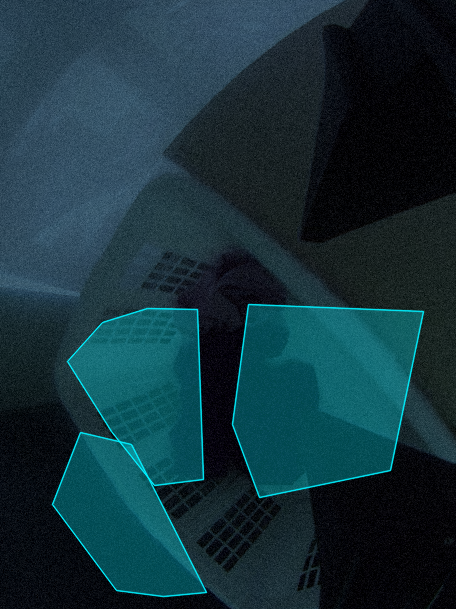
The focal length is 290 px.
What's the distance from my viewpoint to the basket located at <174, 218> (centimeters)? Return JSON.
{"estimate_cm": 35.6}
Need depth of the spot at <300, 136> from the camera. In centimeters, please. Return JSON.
{"estimate_cm": 28.2}
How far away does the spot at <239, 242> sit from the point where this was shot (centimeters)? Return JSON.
{"estimate_cm": 26.9}
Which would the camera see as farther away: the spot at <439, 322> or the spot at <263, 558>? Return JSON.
{"estimate": "spot at <263, 558>"}
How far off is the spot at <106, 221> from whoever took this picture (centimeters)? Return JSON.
{"estimate_cm": 60.9}
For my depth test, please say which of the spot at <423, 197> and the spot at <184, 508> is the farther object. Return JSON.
{"estimate": "spot at <184, 508>"}
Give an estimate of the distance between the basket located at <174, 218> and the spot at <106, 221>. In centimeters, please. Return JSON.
{"estimate_cm": 34.0}
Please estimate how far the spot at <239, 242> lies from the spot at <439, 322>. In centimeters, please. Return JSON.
{"estimate_cm": 19.9}
